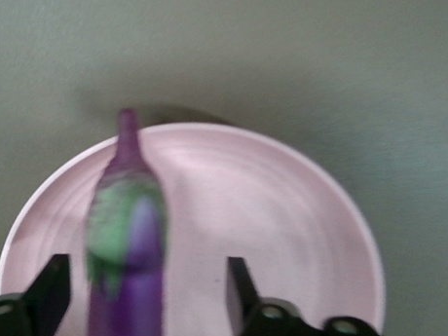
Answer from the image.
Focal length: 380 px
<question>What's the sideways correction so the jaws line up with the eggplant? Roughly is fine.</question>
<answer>6 millimetres to the left</answer>
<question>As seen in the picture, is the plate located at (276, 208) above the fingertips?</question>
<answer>yes</answer>
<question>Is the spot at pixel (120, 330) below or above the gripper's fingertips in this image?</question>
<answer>below</answer>
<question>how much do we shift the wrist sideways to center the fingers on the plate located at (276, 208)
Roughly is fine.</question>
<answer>66 millimetres to the right</answer>
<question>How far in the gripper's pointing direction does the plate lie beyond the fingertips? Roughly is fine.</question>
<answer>40 millimetres</answer>
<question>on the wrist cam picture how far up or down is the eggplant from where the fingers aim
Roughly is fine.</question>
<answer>18 millimetres up</answer>
